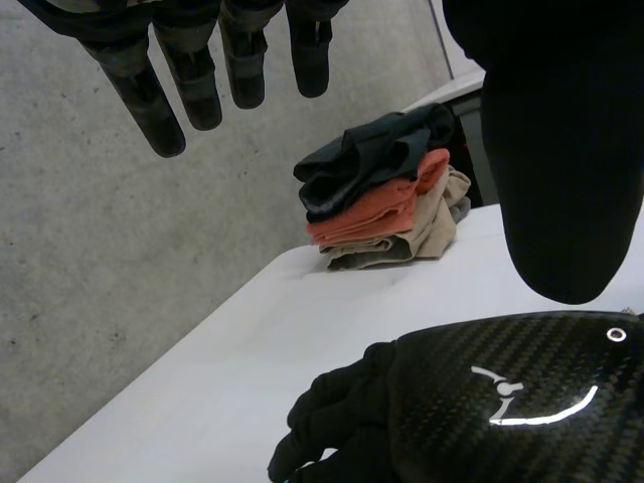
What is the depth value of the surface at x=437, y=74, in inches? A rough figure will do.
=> 89 inches
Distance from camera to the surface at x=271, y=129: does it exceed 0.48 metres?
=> yes
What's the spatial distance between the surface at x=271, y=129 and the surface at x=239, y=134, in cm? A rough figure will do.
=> 12 centimetres
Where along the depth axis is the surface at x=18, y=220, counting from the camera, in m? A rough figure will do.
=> 0.54 metres
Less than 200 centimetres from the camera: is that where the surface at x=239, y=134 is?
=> yes
